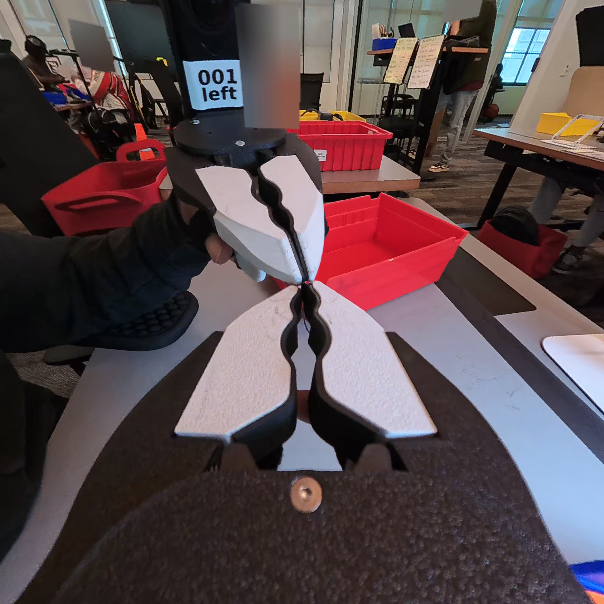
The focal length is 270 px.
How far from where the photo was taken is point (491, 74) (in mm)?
4233

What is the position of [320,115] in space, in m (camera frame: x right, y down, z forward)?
(0.071, -0.707, 1.029)

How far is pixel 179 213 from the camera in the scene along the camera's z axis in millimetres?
254

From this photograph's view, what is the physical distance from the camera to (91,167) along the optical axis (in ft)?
3.22

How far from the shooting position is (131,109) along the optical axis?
3.73 metres

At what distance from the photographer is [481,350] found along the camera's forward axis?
380mm

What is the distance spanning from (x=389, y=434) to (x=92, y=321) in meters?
0.38

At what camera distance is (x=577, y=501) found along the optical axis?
244mm

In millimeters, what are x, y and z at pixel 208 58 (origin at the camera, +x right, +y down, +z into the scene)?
(-54, -141, 160)

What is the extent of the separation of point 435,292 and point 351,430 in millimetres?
478

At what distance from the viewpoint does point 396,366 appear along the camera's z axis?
0.263 feet

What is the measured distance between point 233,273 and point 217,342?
44.5 cm

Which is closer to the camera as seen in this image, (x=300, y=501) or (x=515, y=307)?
(x=300, y=501)

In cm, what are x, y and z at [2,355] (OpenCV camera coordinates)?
(-30.6, 5.5, 28.0)

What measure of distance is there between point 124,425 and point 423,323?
42.6 centimetres

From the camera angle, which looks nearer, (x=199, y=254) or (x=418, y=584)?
(x=418, y=584)

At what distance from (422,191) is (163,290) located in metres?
3.35

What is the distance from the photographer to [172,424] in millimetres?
66

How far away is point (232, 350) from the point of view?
0.287ft

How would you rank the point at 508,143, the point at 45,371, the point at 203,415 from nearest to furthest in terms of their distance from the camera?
the point at 203,415, the point at 45,371, the point at 508,143

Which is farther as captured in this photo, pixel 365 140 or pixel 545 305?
pixel 365 140

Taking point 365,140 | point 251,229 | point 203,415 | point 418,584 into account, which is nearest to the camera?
point 418,584

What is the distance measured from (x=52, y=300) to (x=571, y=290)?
7.840 feet
